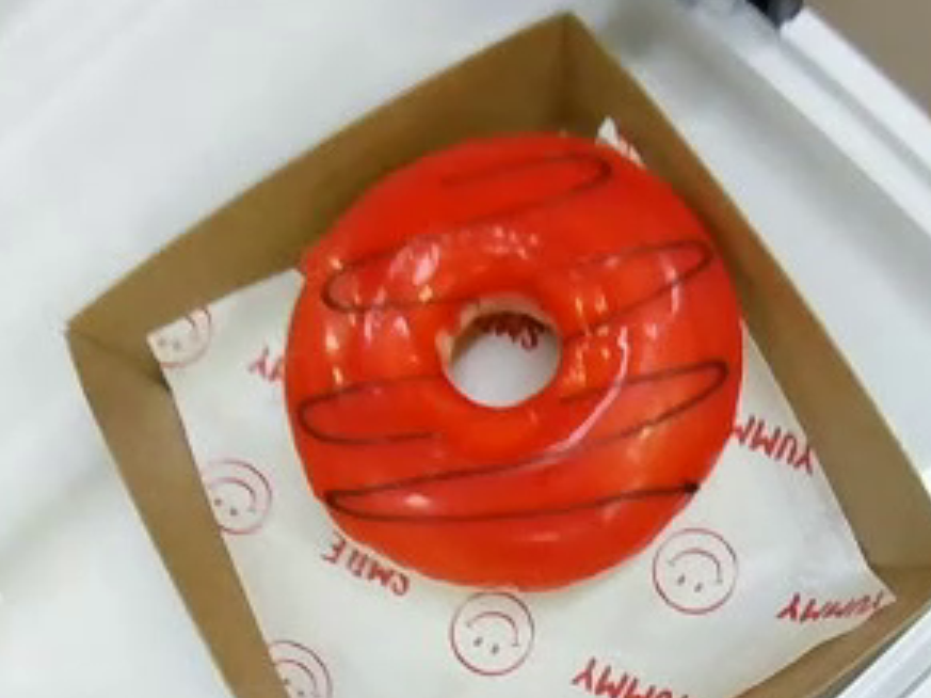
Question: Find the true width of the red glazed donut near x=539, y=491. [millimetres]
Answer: 88

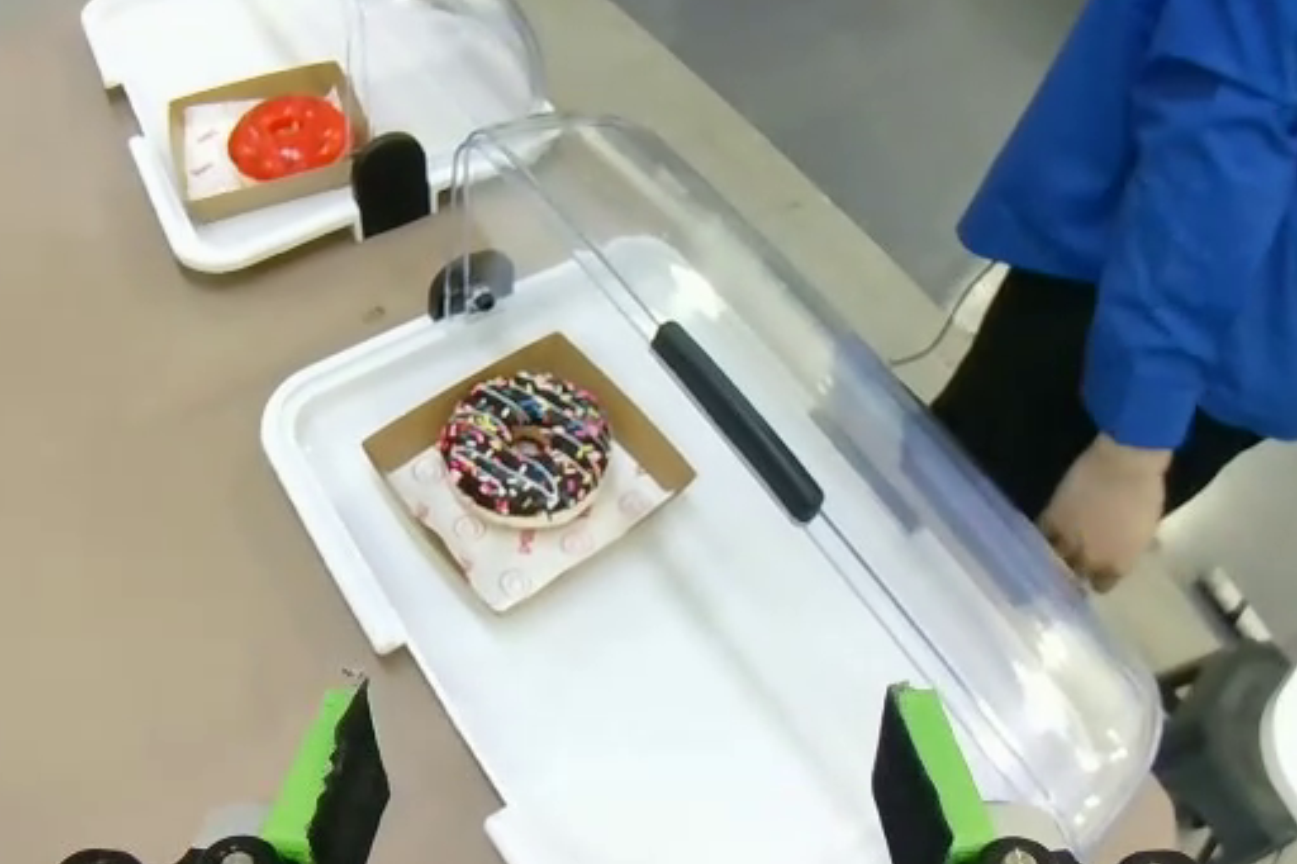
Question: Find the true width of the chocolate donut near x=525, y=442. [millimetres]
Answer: 94

